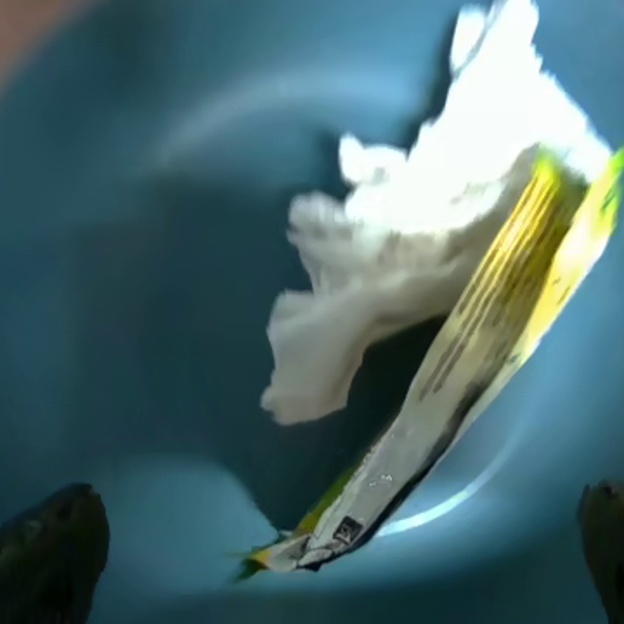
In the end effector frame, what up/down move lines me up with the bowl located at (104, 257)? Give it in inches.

0.5 inches up

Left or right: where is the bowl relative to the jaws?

left

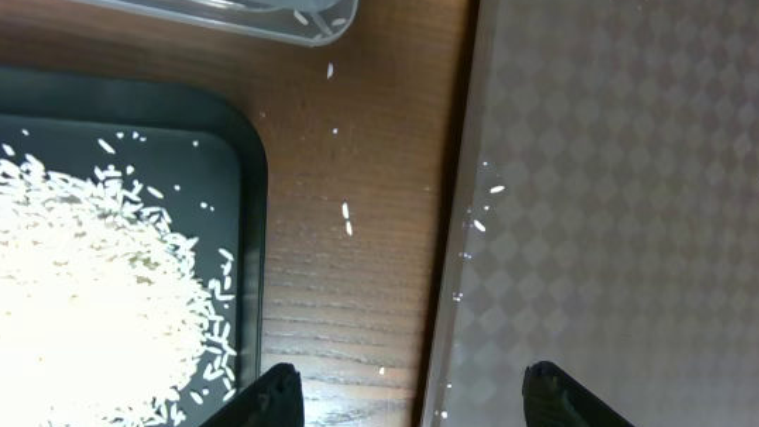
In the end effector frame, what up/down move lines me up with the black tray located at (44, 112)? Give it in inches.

1.5 inches up

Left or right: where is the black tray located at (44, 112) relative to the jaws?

left

